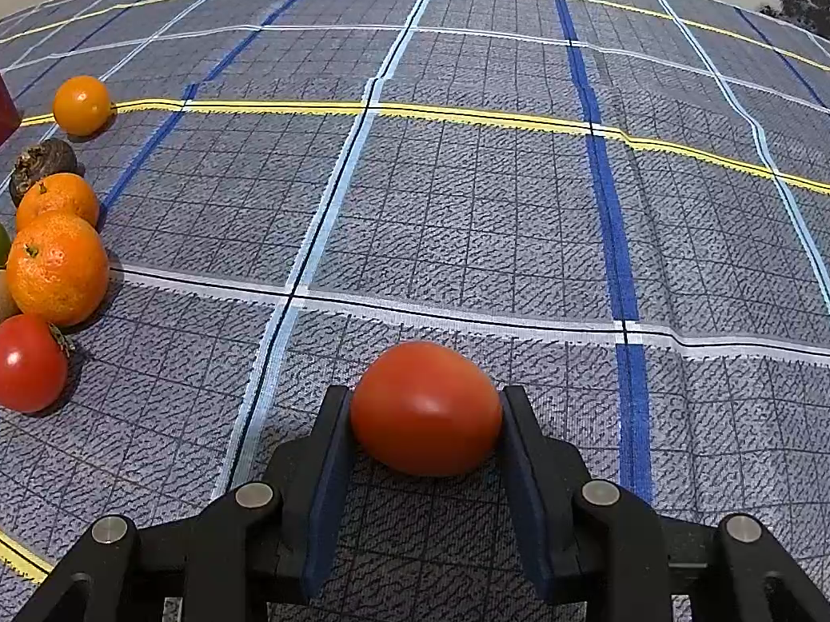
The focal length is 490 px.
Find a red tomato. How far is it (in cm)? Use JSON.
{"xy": [24, 362], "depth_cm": 10.9}
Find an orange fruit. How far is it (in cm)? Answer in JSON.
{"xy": [55, 269], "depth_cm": 12.6}
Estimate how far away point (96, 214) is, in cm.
16.8
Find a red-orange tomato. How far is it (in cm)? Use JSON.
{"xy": [424, 409], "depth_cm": 9.9}
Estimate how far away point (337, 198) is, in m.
0.181
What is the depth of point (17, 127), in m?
0.242
